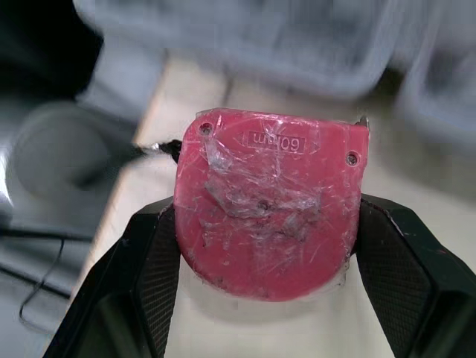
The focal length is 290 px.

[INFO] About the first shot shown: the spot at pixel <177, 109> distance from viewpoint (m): 0.12
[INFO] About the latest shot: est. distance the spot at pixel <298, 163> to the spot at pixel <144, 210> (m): 0.05
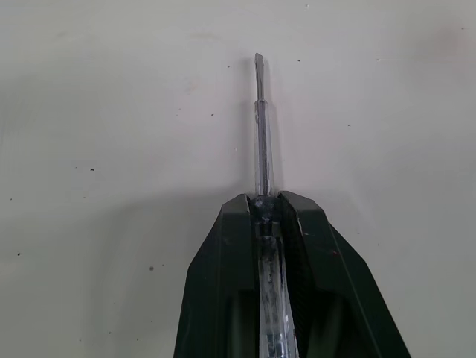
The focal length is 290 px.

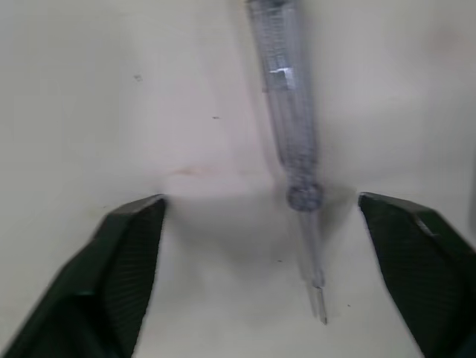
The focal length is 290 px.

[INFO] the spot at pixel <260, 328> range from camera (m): 0.12
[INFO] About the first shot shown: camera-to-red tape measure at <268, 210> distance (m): 0.08
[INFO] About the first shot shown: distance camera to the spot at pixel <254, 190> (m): 0.09
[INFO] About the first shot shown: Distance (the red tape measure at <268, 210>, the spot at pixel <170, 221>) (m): 0.03
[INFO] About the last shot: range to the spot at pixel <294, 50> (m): 0.08
